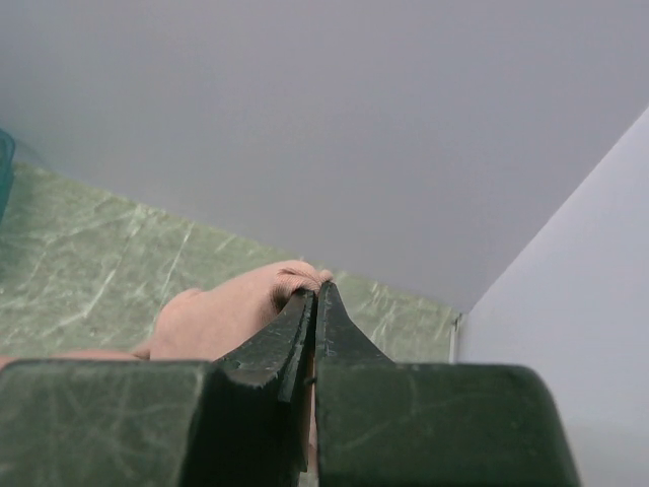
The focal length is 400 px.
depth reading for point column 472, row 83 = 50.7 cm.
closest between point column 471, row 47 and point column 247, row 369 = Point column 247, row 369.
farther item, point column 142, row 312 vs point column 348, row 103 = Point column 142, row 312.
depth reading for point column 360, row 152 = 62.4 cm.
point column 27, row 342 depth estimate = 62.1 cm.
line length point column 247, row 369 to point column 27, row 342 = 73.1 cm.
